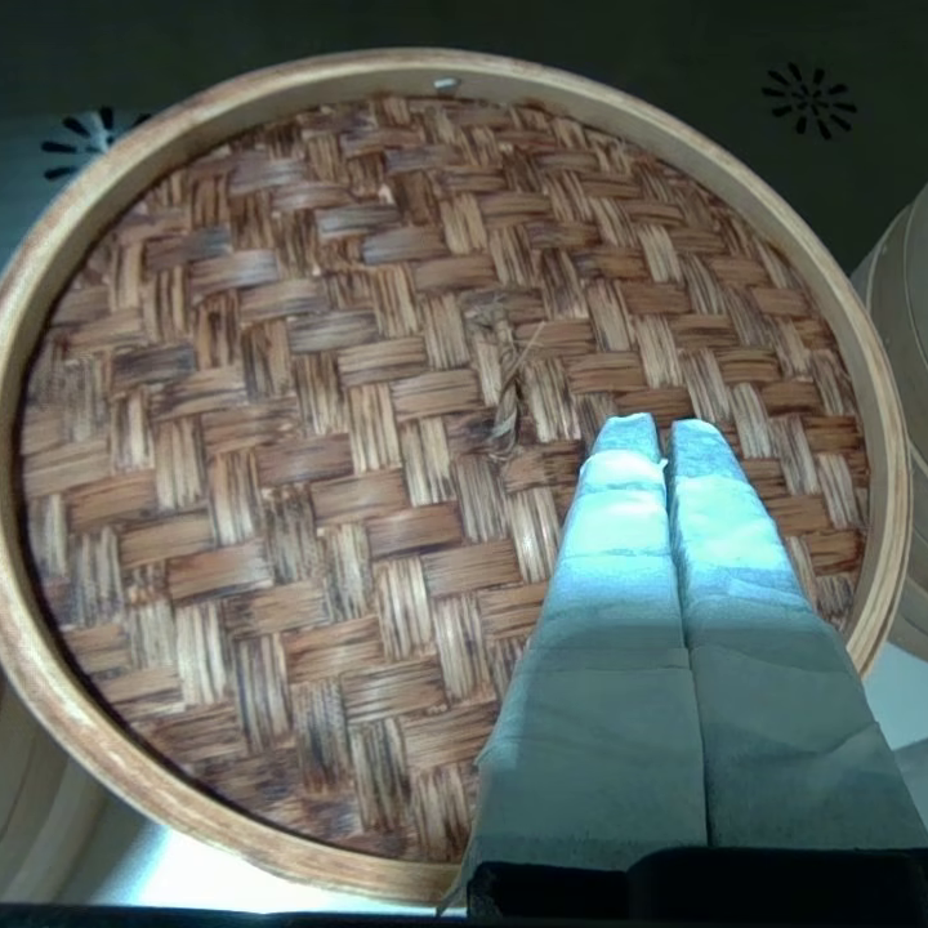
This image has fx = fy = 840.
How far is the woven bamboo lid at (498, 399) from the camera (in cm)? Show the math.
Real size: about 26.5 cm
Edges: (4, 662), (813, 232)
Size in pixels = sqrt((813 - 4)^2 + (662 - 232)^2) = 916 px
Distance = focal length * real size / size in pixels = 840 * 26.5 / 916 = 24.3 cm
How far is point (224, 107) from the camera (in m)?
0.249
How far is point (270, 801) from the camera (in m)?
0.196
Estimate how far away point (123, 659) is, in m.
0.204
